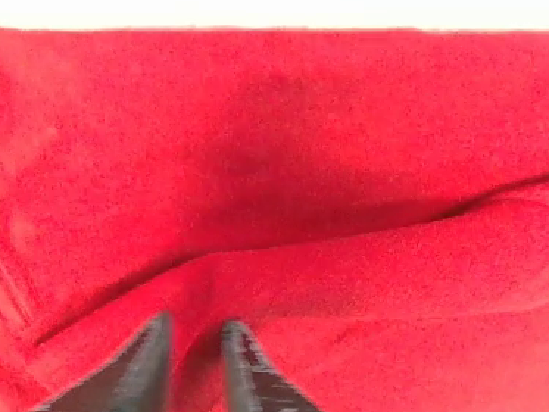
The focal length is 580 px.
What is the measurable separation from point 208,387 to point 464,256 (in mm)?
101

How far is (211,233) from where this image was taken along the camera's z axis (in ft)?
0.635

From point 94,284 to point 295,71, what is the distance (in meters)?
0.093

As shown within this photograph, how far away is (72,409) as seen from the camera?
81mm

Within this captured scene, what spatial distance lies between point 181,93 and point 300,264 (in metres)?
0.066

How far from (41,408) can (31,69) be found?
0.107 metres

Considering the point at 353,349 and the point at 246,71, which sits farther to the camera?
the point at 353,349

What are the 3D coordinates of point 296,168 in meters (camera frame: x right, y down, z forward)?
(0.007, -0.012, 0.190)

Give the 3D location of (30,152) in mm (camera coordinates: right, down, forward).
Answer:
(-73, -16, 167)

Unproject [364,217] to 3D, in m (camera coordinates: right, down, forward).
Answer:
(0.031, 0.004, 0.205)

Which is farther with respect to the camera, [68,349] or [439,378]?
[439,378]

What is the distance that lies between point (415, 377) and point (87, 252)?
143 millimetres

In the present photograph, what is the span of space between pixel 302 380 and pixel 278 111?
107 mm

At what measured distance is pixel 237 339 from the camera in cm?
12.4

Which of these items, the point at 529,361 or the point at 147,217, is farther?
the point at 529,361

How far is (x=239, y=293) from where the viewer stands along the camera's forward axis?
0.189 m

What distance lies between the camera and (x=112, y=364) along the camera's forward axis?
104 millimetres

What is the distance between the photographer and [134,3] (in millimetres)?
168

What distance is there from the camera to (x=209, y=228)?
19.3 centimetres

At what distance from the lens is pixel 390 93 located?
187 mm

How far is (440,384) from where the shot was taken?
24.2 centimetres

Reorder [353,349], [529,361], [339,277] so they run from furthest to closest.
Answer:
[529,361] > [353,349] > [339,277]

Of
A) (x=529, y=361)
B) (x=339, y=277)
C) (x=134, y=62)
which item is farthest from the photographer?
(x=529, y=361)
